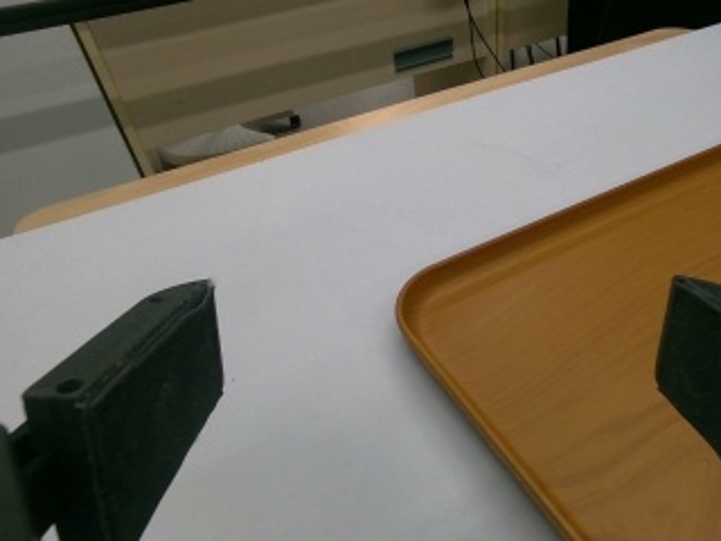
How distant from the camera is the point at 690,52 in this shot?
471 mm

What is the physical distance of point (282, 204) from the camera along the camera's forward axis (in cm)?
34.0

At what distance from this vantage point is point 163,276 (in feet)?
0.951

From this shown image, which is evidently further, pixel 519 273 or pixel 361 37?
pixel 361 37

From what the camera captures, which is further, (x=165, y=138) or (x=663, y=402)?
(x=165, y=138)

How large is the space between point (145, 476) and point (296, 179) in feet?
1.031

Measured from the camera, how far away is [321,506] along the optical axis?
6.43 inches

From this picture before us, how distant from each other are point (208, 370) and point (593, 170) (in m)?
0.299

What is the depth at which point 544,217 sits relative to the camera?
253 mm

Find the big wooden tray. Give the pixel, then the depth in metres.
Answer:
[701, 226], 0.243 metres

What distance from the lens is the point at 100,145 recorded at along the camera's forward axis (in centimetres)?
122.5

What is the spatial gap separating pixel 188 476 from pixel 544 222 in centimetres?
20.0

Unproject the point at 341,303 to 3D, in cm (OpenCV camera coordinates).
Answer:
(-0.9, 1.6, 24.5)

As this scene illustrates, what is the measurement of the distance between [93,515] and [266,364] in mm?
159

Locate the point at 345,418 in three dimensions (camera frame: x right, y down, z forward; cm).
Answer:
(-0.5, 5.7, 18.9)

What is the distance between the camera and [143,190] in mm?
438

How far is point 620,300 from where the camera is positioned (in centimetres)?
21.2

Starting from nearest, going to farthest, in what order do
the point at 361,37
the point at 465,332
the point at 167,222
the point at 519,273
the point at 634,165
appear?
1. the point at 465,332
2. the point at 519,273
3. the point at 634,165
4. the point at 167,222
5. the point at 361,37
